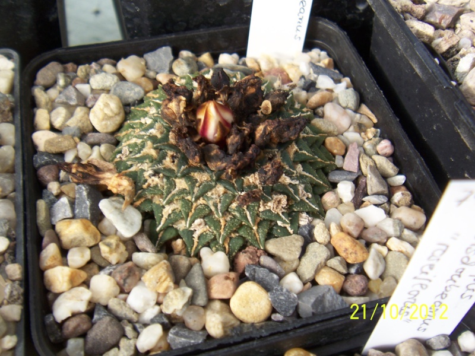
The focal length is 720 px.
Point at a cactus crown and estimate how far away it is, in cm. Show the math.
Location: (223, 169)
Edges: (116, 149), (325, 176)
Span in pixels = √((325 - 116)² + (176 - 149)²) = 211 px
Real span ≈ 4.7 cm
Depth = focal length · real span / span in pixels = 720 · 4.7 / 211 = 16.0 cm
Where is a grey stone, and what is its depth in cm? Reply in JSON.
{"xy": [319, 301], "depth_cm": 15.3}
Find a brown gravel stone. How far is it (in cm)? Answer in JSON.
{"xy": [349, 248], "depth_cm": 16.0}
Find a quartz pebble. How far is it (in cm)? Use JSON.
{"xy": [250, 303], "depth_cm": 15.2}
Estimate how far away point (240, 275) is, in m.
0.161
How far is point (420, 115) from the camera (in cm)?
18.4
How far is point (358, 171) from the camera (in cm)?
18.0
